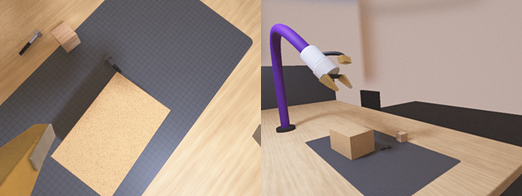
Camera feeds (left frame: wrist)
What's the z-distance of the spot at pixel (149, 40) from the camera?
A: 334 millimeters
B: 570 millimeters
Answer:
A
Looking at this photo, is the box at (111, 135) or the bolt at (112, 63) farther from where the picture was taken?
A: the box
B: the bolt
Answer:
B
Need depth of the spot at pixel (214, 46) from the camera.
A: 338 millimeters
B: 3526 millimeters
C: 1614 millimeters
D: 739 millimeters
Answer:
A
